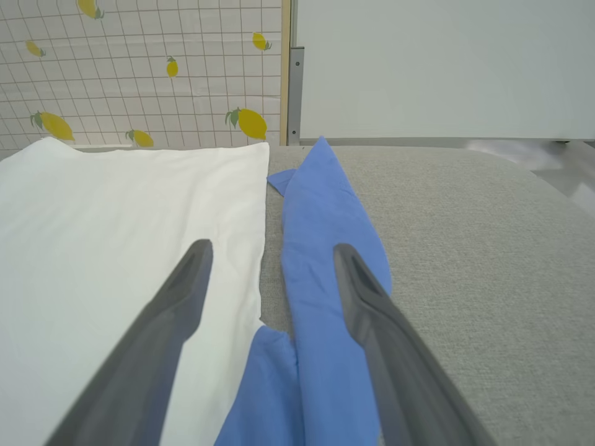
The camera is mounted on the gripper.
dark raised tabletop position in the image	not found
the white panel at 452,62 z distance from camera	99.0 cm
